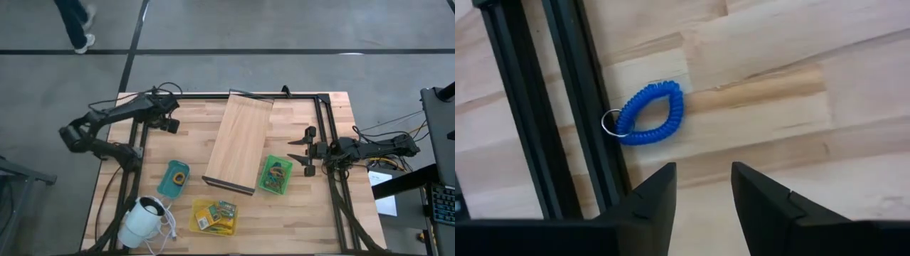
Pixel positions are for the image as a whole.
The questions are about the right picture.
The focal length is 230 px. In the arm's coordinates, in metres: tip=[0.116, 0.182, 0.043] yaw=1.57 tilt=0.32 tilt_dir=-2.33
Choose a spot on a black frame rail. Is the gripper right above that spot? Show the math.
Black frame rail: at (584, 102)
Where the gripper would land: (718, 146)
Offset right in the image ≈ -0.094 m
Offset up in the image ≈ 0.032 m
Image right, in the arm's axes = (cos(yaw), sin(yaw)) = (cos(1.57), sin(1.57)) = (0.001, 1.000)
Image up, in the arm's axes = (-sin(yaw), cos(yaw)) = (-1.000, 0.001)
Move = offset right × image right + offset up × image up = -0.094 × (0.001, 1.000) + 0.032 × (-1.000, 0.001) = (-0.032, -0.094) m
Goal = tip + move = (0.116, 0.182) + (-0.032, -0.094) = (0.084, 0.088) m
Distance to move = √((-0.032)² + (-0.094)²) = 0.099 m
Lined up (within 0.02 m)? 0.099 ≥ 0.02, so no
